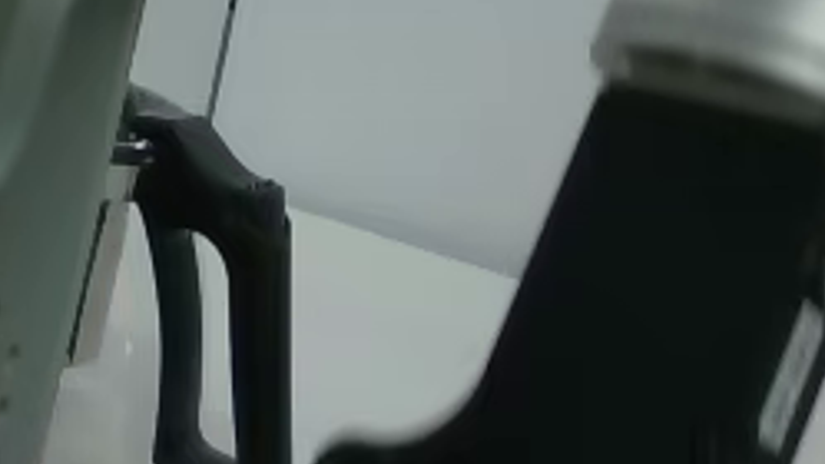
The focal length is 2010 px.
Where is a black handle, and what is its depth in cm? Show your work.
Position in the image: (193, 190)
Edge pixels: (157, 299), (289, 288)
Size in the image = sqrt((289 - 157)**2 + (299 - 288)**2) = 132 px
Actual size ~ 4.0 cm
Distance = focal length * actual size / size in the image = 2010 * 4.0 / 132 = 60.9 cm
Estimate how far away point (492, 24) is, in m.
0.95
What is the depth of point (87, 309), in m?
0.60
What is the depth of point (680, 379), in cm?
29.8
